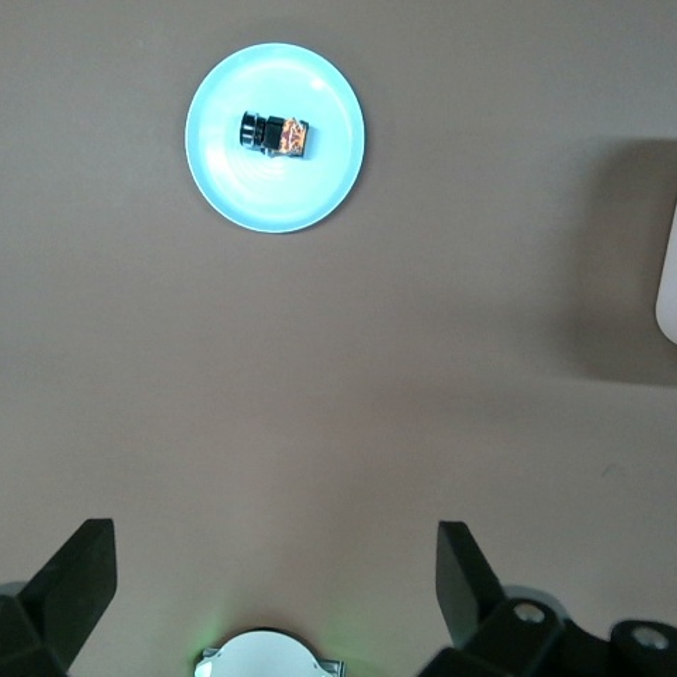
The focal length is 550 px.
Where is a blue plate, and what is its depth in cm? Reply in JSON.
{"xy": [267, 193], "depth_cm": 58.1}
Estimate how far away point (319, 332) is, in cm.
61.7
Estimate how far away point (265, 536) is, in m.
0.678
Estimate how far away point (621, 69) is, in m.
0.537
